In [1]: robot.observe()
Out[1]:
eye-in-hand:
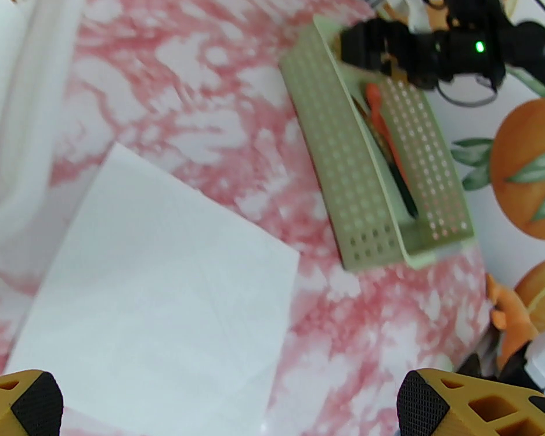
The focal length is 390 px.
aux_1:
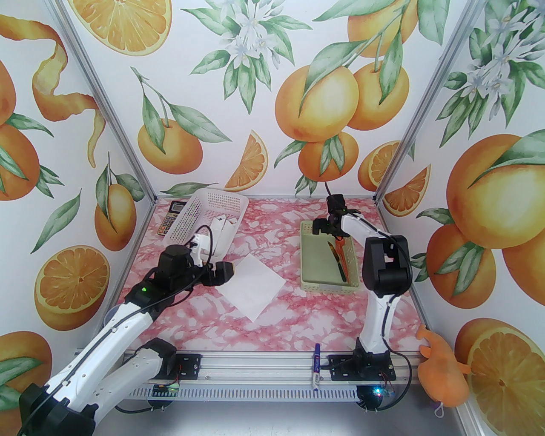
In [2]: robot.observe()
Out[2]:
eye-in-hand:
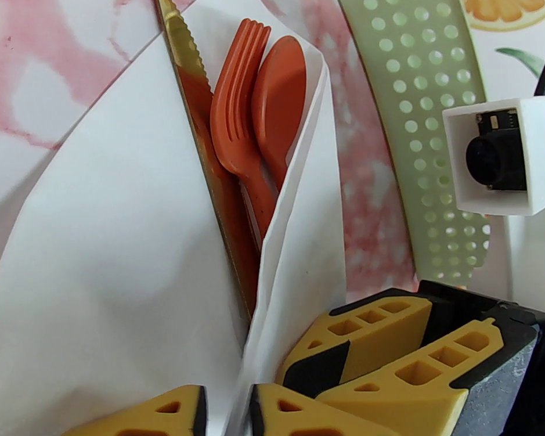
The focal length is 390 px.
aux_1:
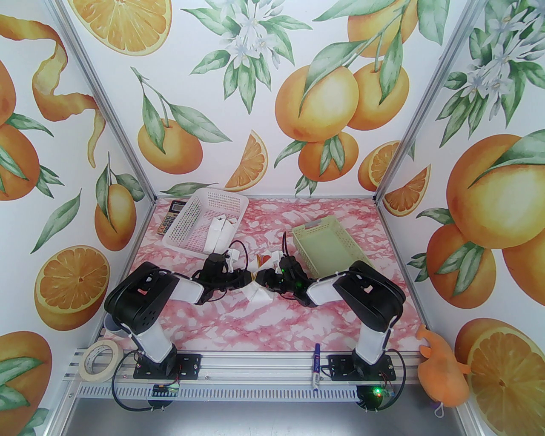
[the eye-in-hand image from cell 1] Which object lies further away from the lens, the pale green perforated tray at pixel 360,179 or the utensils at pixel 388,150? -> the utensils
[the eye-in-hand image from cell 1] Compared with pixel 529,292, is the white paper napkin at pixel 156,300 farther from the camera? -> no
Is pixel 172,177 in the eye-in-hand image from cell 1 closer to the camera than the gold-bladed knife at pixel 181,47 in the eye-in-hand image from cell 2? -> no
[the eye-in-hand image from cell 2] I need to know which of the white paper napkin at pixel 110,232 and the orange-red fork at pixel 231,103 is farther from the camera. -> the orange-red fork
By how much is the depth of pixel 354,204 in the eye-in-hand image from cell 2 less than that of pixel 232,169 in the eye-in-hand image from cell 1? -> 15.0 cm
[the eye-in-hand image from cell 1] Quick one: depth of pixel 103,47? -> 31.3 cm
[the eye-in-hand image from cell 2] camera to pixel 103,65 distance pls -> 8.5 cm
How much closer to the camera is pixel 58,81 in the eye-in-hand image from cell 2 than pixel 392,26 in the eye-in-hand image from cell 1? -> 32.1 cm
